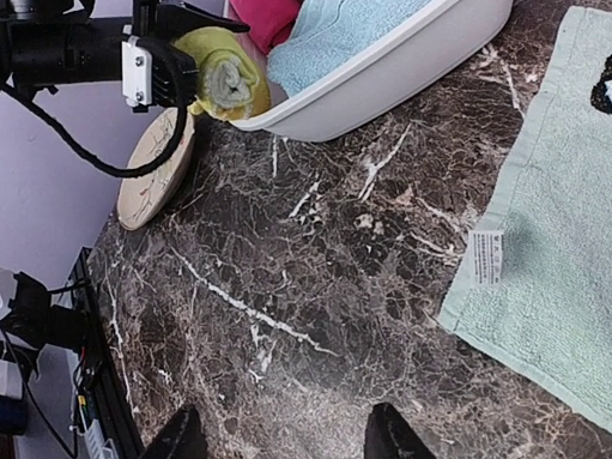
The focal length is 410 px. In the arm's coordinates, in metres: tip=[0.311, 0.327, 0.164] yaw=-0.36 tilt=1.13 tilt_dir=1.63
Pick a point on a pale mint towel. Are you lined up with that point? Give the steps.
Pale mint towel: at (580, 313)
Where the gripper would land if lowered vertically: (471, 414)
Gap right in the picture ≈ 0.071 m
Gap up in the picture ≈ 0.039 m
Picture right, in the arm's axes = (cos(yaw), sin(yaw)) = (cos(-0.36), sin(-0.36)) = (0.936, -0.352)
Picture up, in the arm's axes = (-sin(yaw), cos(yaw)) = (0.352, 0.936)
Move = gap right * picture right + gap up * picture up = 0.071 * (0.936, -0.352) + 0.039 * (0.352, 0.936) = (0.080, 0.012) m
Goal = tip + move = (0.311, 0.327) + (0.080, 0.012) = (0.391, 0.339) m
Distance to move = sqrt(0.080^2 + 0.012^2) = 0.081 m
Lined up (within 0.02 m)? 0.081 >= 0.02, so no
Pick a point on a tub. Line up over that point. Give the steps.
Tub: at (466, 16)
Where the gripper would land if lowered vertically: (471, 414)
Gap right in the picture ≈ 0.073 m
Gap up in the picture ≈ 0.224 m
Picture right, in the arm's axes = (cos(yaw), sin(yaw)) = (cos(-0.36), sin(-0.36)) = (0.936, -0.352)
Picture up, in the arm's axes = (-sin(yaw), cos(yaw)) = (0.352, 0.936)
Move = gap right * picture right + gap up * picture up = 0.073 * (0.936, -0.352) + 0.224 * (0.352, 0.936) = (0.147, 0.184) m
Goal = tip + move = (0.311, 0.327) + (0.147, 0.184) = (0.458, 0.511) m
Distance to move = sqrt(0.147^2 + 0.184^2) = 0.236 m
Lined up already (within 0.02 m)? 0.236 >= 0.02, so no
